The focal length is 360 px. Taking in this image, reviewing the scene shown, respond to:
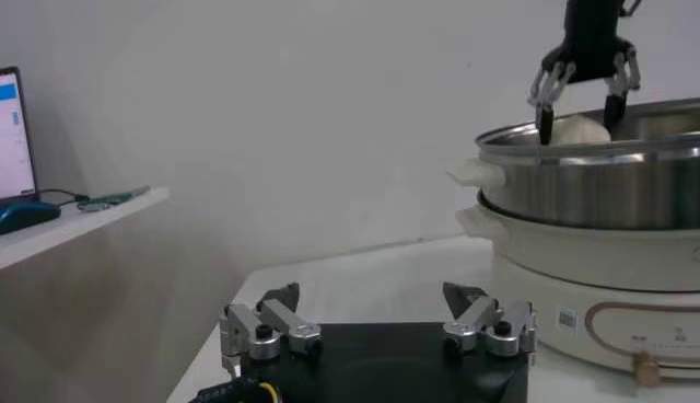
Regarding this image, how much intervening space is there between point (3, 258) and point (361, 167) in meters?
0.524

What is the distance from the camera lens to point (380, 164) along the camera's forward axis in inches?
27.87

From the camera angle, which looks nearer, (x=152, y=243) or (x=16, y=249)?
(x=16, y=249)

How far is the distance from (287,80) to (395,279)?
414 mm

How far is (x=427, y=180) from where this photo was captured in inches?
28.06

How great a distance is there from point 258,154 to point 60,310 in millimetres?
578

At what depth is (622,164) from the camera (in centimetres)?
27.4

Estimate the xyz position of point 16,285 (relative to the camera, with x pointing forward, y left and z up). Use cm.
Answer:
(77.7, 73.5, -17.5)

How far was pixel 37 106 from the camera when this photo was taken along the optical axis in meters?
0.693

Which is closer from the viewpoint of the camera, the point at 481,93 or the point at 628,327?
the point at 628,327

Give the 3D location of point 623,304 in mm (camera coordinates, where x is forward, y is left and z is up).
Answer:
(305, -232, -86)

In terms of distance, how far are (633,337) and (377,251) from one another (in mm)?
463

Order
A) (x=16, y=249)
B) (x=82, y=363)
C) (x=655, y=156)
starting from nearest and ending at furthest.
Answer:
(x=655, y=156), (x=16, y=249), (x=82, y=363)

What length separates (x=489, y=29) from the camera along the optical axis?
64.0 centimetres

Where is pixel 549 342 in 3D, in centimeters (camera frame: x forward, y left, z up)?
(36.2, -19.9, -13.9)

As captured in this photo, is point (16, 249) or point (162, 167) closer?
point (16, 249)

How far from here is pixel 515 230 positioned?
363mm

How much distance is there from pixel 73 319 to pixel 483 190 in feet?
2.978

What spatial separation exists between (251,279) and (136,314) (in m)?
0.311

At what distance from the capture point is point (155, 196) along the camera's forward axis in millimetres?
583

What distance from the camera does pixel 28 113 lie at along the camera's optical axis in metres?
0.696

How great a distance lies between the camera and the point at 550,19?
63.3cm

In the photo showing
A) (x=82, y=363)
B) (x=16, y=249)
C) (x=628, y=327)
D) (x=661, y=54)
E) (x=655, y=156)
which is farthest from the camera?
(x=82, y=363)
